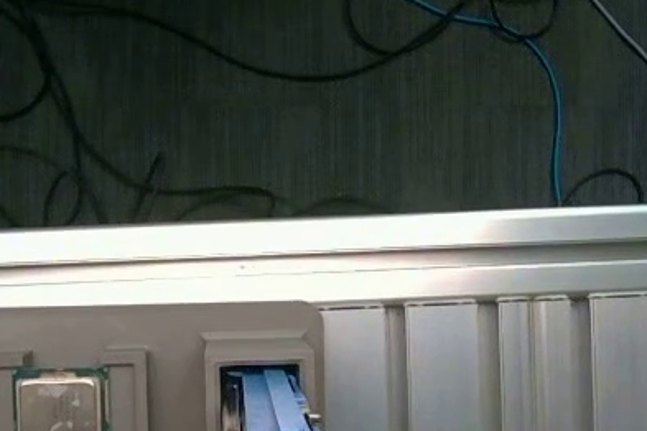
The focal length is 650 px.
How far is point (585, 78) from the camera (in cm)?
111.7
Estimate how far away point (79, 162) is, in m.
1.100
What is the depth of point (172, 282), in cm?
27.1
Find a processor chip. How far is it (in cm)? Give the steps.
Location: (60, 402)
Opposite edges: (14, 417), (105, 415)
Size in pixels = √((105 - 14)² + (417 - 415)²) = 91 px
Real size ≈ 3.5 cm
Depth = focal length × real size / size in pixels = 650 × 3.5 / 91 = 25.0 cm
